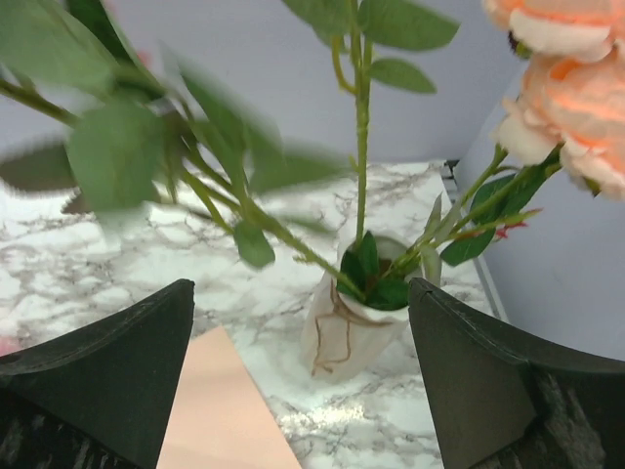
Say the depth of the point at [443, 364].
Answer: Approx. 108 millimetres.
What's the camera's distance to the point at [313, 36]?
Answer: Approx. 425 millimetres.
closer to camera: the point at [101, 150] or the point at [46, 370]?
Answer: The point at [46, 370].
